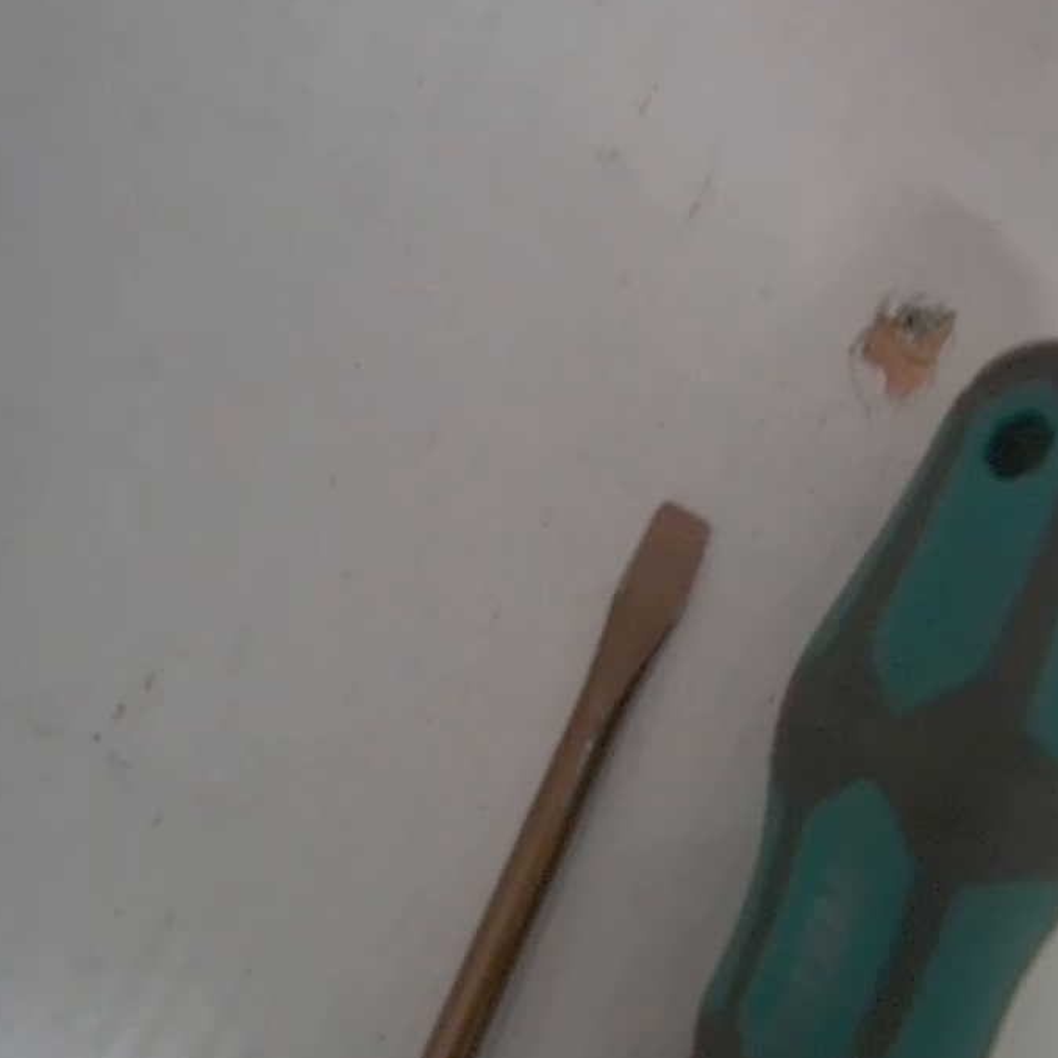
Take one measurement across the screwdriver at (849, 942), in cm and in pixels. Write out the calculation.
Actual size ~ 2.3 cm
Endpoints: (743, 906), (1011, 998)
Size in pixels = sqrt((1011 - 743)**2 + (998 - 906)**2) = 283 px
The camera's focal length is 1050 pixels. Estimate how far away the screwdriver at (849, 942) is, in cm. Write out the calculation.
Depth = focal length * actual size / size in pixels = 1050 * 2.3 / 283 = 8.5 cm
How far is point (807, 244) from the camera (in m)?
0.110
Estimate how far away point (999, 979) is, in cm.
8.9
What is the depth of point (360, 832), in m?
0.104
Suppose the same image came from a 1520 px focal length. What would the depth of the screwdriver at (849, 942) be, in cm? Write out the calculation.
Depth = focal length * actual size / size in pixels = 1520 * 2.3 / 283 = 12.4 cm
